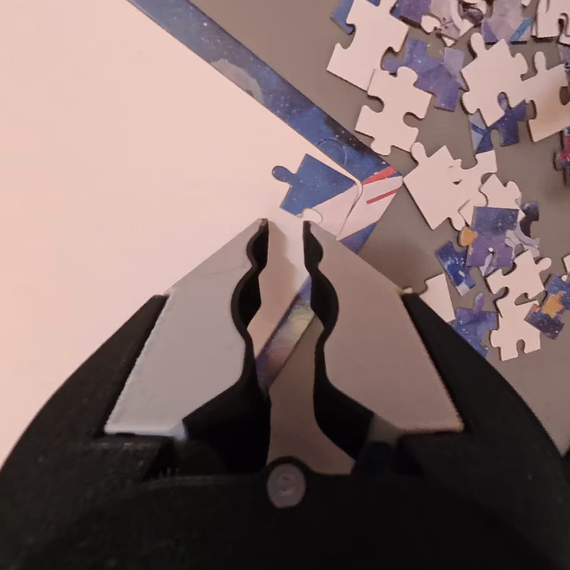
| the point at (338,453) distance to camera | 20 cm |
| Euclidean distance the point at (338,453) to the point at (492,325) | 11 cm |
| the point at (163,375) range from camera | 7 cm |
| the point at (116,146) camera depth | 14 cm |
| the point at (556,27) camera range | 16 cm |
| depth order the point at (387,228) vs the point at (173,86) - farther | the point at (387,228) |
